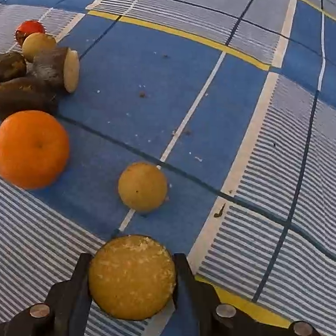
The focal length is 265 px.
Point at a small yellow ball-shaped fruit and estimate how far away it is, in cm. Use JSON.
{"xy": [142, 186], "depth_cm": 12.0}
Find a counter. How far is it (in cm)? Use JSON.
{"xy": [330, 148], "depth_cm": 13.3}
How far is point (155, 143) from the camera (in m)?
0.15
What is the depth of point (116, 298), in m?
0.10
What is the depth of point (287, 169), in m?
0.13
